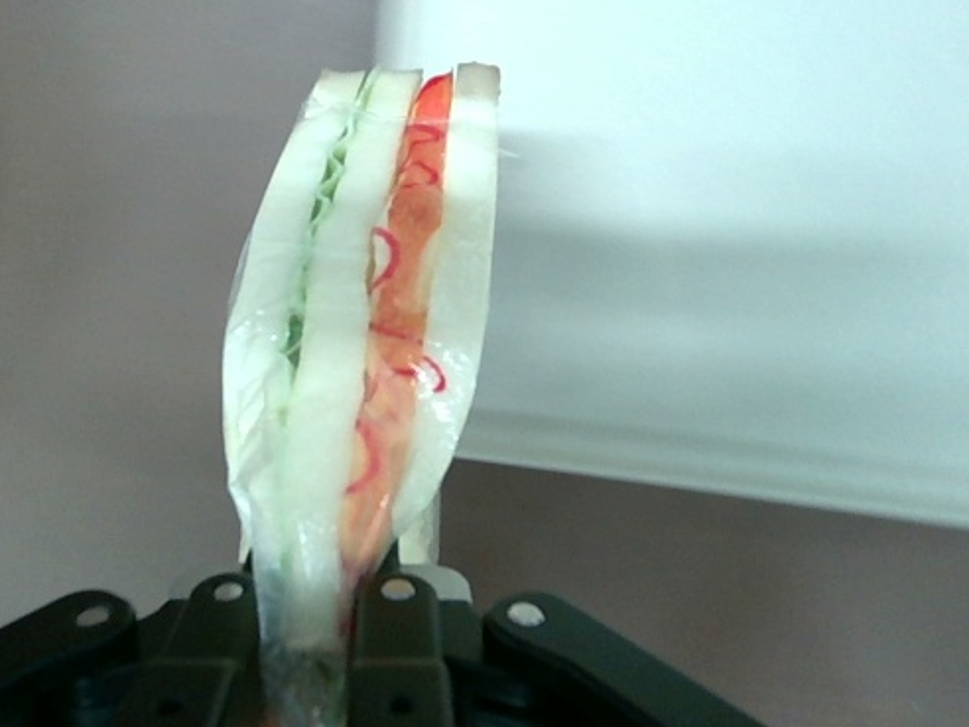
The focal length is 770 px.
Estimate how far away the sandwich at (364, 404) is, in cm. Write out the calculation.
True size ≈ 4.1 cm
Opposite edges: (222, 384), (466, 419)
Apparent size = √((466 − 222)² + (419 − 384)²) = 246 px
Distance = focal length × true size ÷ apparent size = 770 × 4.1 ÷ 246 = 12.8 cm
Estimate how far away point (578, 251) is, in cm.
29.6
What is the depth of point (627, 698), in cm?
9.2
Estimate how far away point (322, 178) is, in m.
0.151
